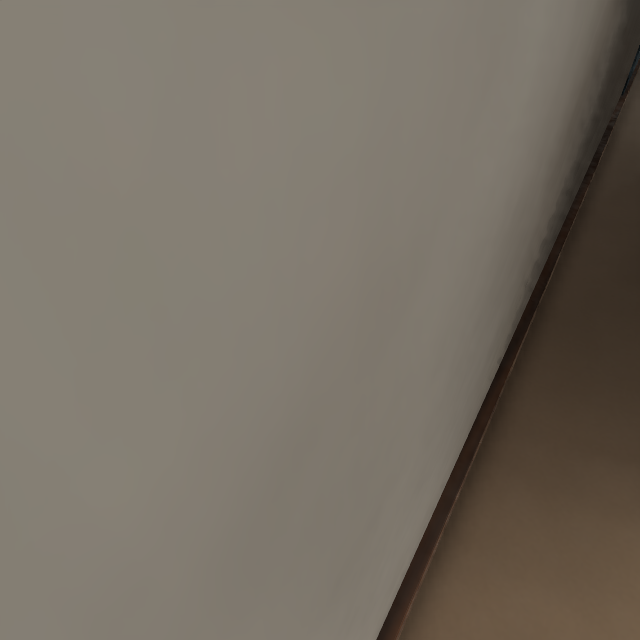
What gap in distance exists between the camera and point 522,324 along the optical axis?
37.25 inches

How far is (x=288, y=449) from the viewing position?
12.9 cm

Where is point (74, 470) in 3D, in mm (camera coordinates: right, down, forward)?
(-34, 21, 65)

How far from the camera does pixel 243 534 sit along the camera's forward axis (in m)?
0.122

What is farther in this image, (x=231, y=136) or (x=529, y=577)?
(x=529, y=577)

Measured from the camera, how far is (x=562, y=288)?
44.82 inches

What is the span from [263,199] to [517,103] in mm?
206

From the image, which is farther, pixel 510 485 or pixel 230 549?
pixel 510 485

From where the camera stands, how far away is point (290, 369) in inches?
4.44

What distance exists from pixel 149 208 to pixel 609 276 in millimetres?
1327

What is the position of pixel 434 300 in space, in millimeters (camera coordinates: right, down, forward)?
(54, -9, 222)

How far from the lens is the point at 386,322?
0.167 meters

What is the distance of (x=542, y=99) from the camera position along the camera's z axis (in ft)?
0.962

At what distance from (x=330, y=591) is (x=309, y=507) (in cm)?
10.9

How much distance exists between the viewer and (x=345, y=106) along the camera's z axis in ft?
0.309

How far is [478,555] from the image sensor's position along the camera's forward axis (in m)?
0.711

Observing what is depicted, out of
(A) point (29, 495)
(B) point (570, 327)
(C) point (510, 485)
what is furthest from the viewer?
(B) point (570, 327)

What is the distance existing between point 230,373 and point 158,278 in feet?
0.098

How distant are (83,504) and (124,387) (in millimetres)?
18

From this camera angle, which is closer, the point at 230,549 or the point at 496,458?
the point at 230,549

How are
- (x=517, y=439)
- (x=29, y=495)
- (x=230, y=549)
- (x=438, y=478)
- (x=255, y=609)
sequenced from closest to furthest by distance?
1. (x=29, y=495)
2. (x=230, y=549)
3. (x=255, y=609)
4. (x=438, y=478)
5. (x=517, y=439)

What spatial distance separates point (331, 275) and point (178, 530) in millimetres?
65

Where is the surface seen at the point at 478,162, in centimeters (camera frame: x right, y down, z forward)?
(6.9, -6.9, 20.5)
